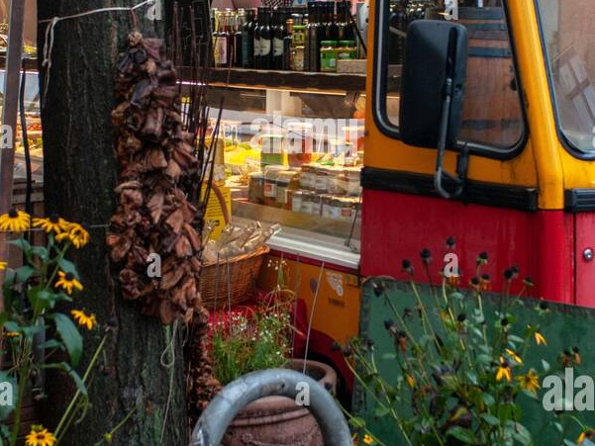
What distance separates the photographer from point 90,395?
12.2 ft

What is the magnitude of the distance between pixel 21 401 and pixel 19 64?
44.5 inches

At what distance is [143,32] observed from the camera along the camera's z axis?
379 cm

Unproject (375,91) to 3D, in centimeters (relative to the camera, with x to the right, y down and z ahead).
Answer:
(31, -51, 513)

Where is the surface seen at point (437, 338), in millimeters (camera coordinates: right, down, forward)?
(406, 337, 3847)

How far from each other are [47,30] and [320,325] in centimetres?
220

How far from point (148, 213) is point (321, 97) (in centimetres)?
289

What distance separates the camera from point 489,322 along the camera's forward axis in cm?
390

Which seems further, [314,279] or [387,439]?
[314,279]

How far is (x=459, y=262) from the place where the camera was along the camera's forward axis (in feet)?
15.7

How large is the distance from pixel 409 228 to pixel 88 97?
169 centimetres

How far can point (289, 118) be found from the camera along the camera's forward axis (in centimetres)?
680

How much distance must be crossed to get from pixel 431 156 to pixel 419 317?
3.35 feet

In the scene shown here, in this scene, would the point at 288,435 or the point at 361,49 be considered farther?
the point at 361,49

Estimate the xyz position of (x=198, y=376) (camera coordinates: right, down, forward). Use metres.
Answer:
(-0.34, 0.53, 4.57)

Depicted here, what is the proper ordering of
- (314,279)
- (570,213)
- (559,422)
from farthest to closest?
(314,279) → (570,213) → (559,422)

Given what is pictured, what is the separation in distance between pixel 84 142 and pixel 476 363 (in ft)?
4.09

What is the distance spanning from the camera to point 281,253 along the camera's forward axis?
585cm

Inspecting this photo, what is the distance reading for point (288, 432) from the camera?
477 cm

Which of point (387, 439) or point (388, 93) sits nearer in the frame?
point (387, 439)

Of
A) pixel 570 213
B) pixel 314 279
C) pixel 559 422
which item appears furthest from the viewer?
pixel 314 279

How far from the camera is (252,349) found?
200 inches

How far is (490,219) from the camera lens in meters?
4.65
